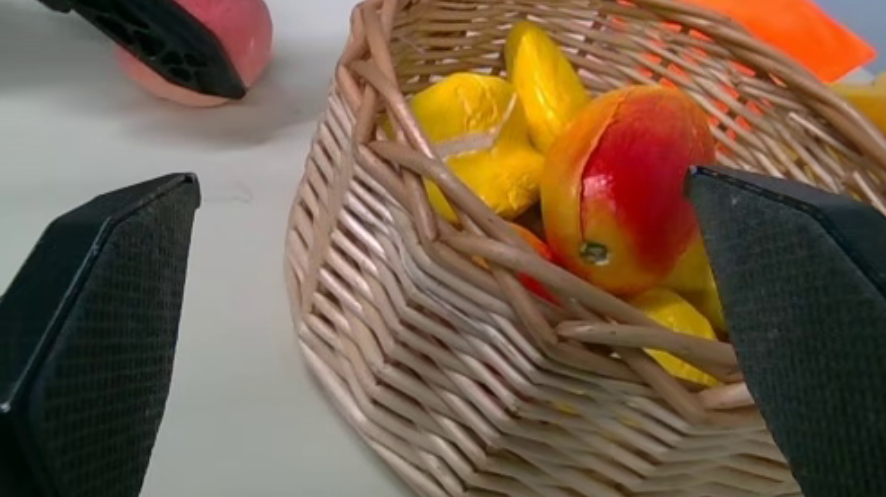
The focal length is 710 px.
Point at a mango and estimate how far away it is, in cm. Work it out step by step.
Pixel: (550, 89)
Edges: (518, 93), (575, 71)
Apparent size = sqrt((575 - 518)**2 + (93 - 71)**2) = 61 px
Actual size ~ 2.5 cm
Distance from the camera = focal length * actual size / apparent size = 710 * 2.5 / 61 = 29.1 cm
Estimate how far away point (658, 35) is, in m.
0.301
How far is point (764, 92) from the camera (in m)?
0.279
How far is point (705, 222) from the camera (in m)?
0.099
